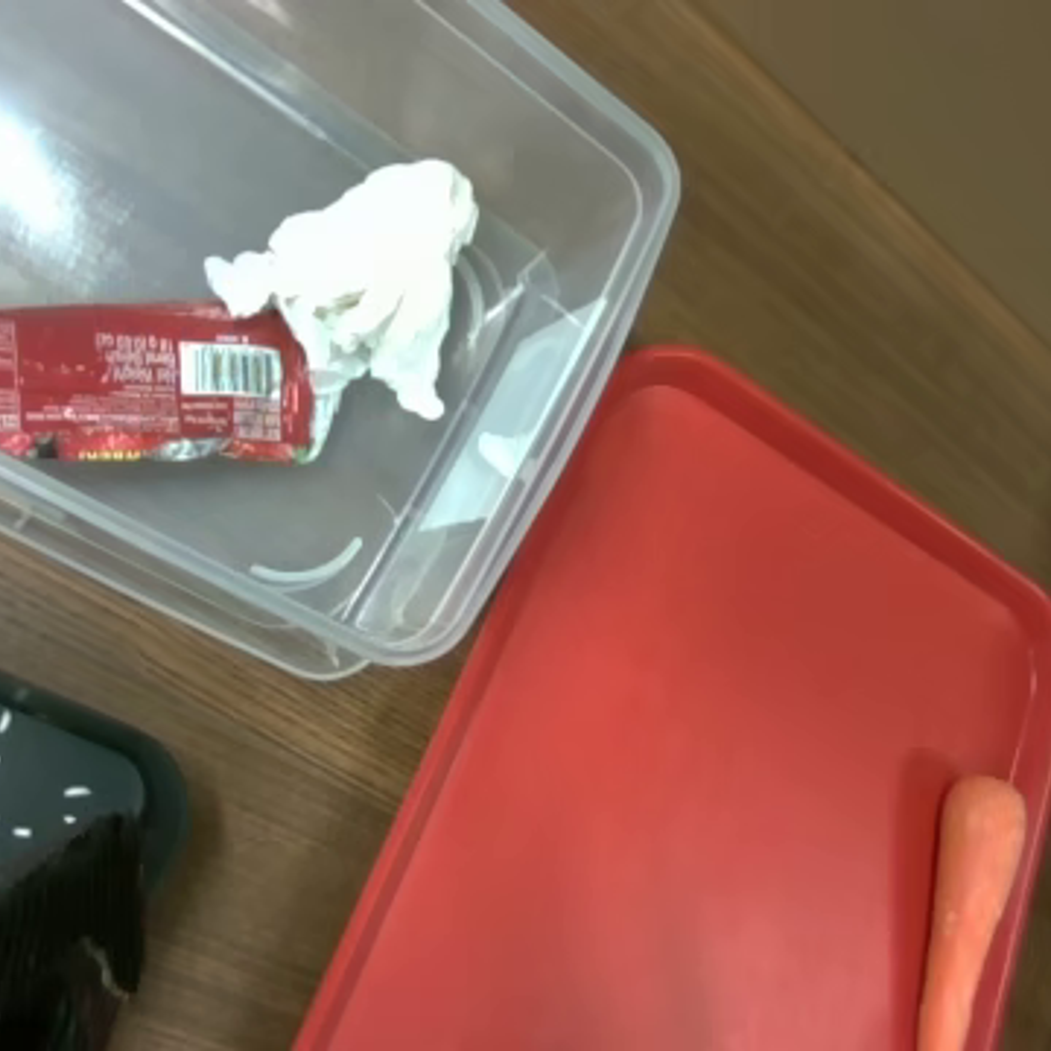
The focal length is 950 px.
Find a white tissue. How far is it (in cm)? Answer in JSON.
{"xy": [351, 272], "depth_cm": 30.9}
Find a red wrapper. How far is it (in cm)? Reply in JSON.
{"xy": [162, 380], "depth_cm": 29.3}
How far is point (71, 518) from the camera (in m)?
0.297
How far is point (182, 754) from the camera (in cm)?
30.5
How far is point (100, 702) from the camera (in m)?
0.296
